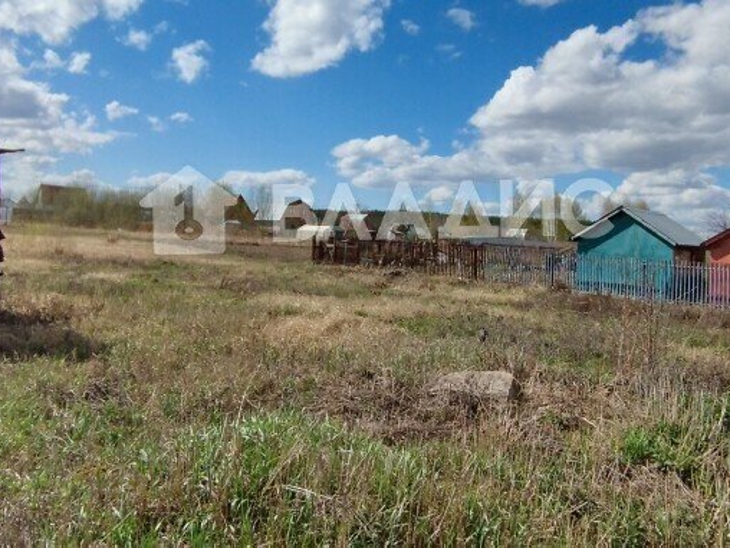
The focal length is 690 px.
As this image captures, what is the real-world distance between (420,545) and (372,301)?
11.4 m

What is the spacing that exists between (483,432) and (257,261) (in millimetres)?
24637

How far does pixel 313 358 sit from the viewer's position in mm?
6951

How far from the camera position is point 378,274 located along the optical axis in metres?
23.3

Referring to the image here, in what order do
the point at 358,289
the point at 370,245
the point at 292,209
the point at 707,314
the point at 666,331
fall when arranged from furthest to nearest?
the point at 292,209, the point at 370,245, the point at 358,289, the point at 707,314, the point at 666,331

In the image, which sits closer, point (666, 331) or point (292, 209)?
point (666, 331)

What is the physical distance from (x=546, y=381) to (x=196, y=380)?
2998 millimetres

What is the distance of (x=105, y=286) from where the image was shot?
13.7 meters

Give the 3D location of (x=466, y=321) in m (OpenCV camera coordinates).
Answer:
(1.69, 0.79, 11.37)

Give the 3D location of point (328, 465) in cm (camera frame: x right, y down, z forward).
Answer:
(-18, 94, 336)

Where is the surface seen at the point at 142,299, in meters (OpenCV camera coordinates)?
(-3.76, 0.44, 11.72)

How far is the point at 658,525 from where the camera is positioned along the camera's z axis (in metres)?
3.20

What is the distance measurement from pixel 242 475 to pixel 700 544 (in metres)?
2.14

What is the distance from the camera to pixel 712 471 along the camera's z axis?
3942 millimetres

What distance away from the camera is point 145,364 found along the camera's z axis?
6.37m

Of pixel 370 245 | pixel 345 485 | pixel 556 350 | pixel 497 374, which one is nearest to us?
pixel 345 485

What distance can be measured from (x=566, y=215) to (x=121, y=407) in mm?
46157

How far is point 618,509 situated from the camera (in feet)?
10.9

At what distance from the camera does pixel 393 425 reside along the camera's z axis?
15.5ft

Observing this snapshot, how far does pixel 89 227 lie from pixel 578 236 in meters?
43.1

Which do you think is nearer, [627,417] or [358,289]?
[627,417]

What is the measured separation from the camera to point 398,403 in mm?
5293
